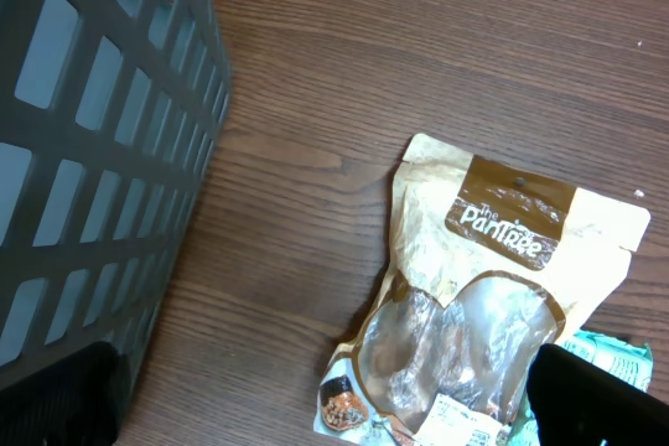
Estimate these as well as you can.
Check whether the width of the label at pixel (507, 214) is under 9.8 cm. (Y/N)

Y

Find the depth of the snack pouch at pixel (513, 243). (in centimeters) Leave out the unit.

25.9

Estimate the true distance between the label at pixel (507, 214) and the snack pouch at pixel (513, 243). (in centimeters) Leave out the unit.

1.9

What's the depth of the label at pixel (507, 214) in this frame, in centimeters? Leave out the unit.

26.1

